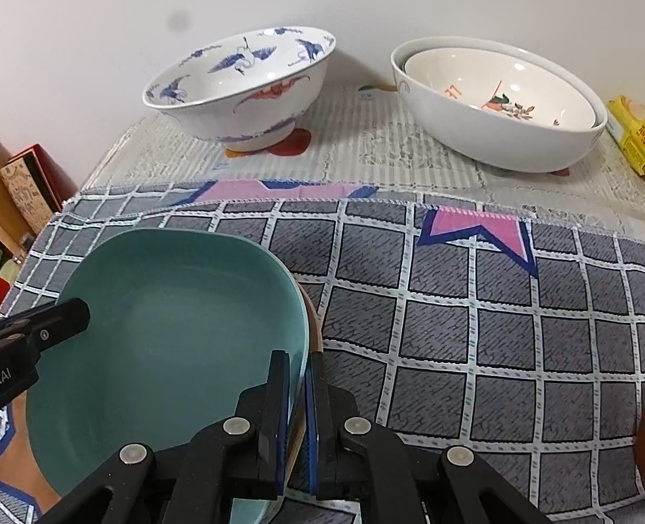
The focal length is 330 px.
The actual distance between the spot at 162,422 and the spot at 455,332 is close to 16 cm.
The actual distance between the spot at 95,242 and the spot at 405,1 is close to 39 cm.
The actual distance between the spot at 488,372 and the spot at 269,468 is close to 13 cm.
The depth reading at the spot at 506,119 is 17 cm.
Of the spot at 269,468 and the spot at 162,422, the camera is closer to the spot at 269,468.
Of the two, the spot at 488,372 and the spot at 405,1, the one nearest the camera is the spot at 488,372.
